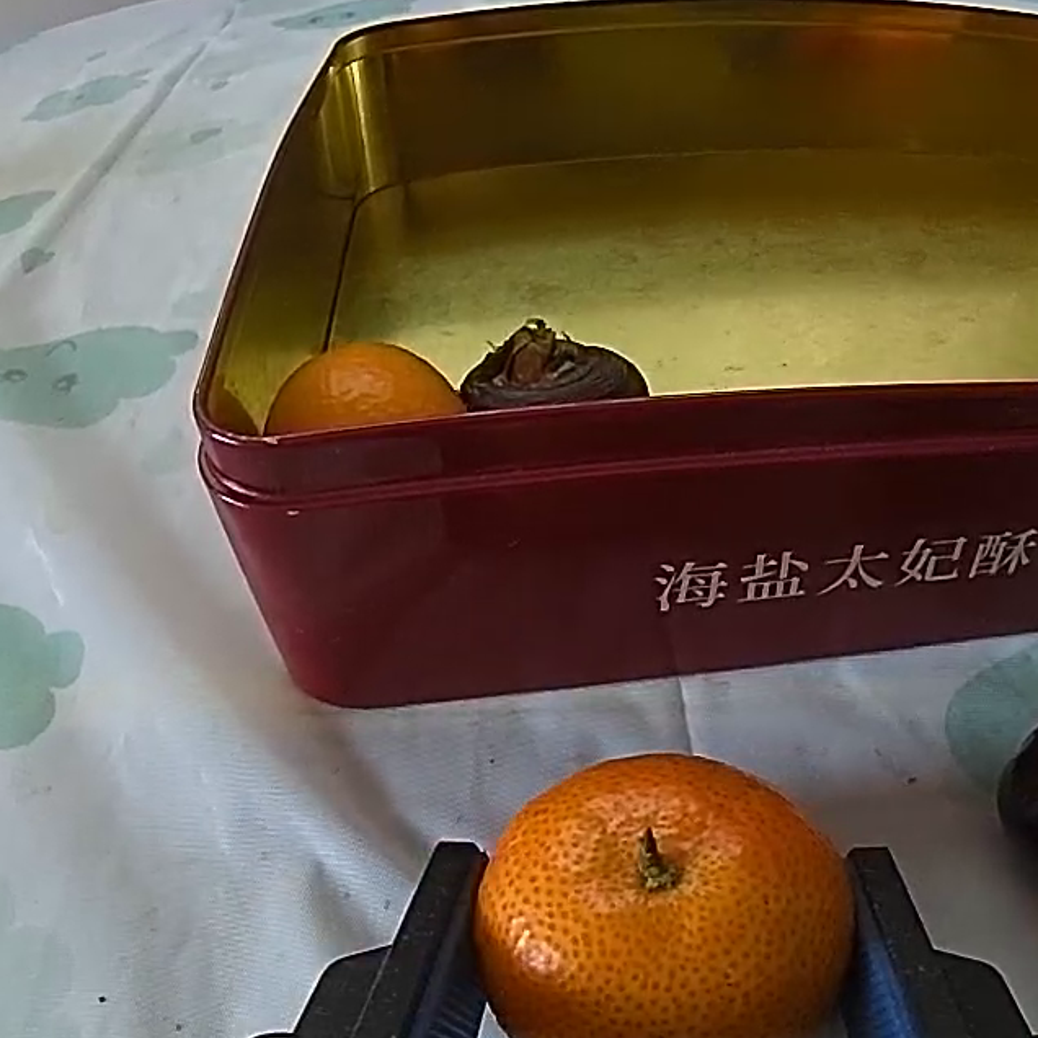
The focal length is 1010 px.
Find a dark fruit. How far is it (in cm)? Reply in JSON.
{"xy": [557, 364], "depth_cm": 16.5}
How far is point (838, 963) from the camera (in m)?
0.100
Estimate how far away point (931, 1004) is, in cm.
8.5
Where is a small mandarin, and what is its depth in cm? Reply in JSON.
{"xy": [361, 389], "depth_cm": 14.7}
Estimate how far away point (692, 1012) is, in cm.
9.3
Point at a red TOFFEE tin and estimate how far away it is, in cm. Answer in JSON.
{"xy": [818, 585], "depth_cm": 14.0}
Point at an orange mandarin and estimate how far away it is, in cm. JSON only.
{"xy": [663, 944], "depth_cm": 9.4}
